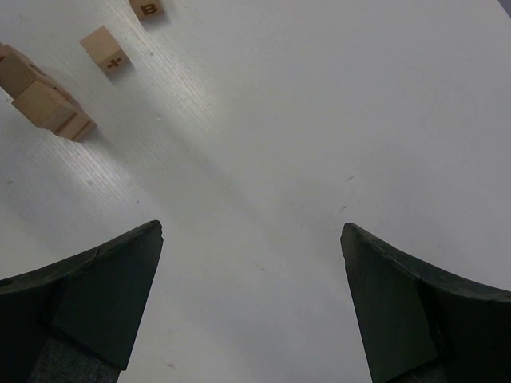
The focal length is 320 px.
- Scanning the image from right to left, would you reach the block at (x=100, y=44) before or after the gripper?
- After.
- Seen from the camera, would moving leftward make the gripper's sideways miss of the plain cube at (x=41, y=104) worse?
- No.
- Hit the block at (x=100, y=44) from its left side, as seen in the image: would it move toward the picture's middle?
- Yes.
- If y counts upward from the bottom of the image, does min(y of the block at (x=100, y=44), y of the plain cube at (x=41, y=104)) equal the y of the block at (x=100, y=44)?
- No.
